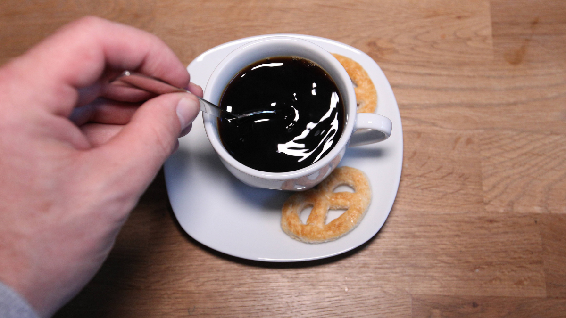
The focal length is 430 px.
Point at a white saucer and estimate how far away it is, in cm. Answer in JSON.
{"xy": [260, 208], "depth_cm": 27.1}
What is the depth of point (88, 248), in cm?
19.0
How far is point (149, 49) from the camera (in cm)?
21.9
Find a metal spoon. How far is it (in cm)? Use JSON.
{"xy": [169, 87], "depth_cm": 22.4}
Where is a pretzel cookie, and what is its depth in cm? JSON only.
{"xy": [326, 203], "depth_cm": 26.9}
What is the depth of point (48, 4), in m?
0.33
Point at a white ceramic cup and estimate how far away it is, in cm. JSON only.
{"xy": [343, 82], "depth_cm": 23.1}
